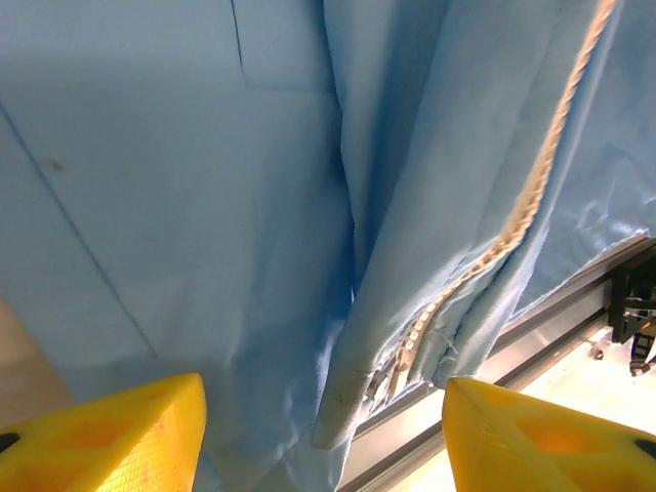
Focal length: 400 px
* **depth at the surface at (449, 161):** 10 centimeters
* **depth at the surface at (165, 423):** 7 centimeters
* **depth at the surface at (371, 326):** 11 centimeters
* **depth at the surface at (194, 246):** 12 centimeters
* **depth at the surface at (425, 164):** 10 centimeters
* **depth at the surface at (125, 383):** 11 centimeters
